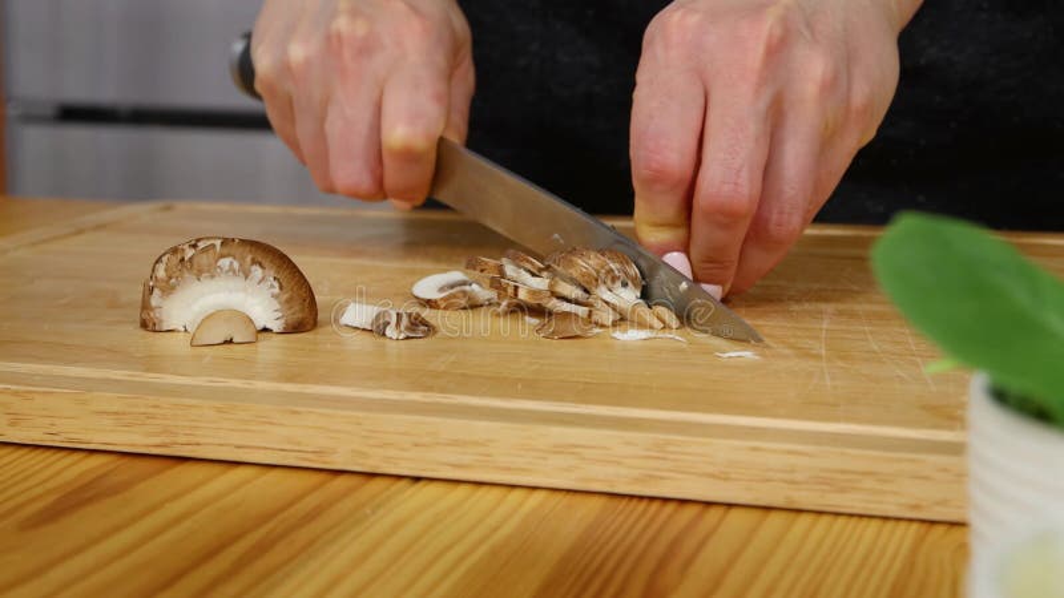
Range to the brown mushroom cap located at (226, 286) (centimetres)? 58.3
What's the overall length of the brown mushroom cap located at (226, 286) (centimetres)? 5.6
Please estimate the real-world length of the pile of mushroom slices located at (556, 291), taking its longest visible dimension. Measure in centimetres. 8.6
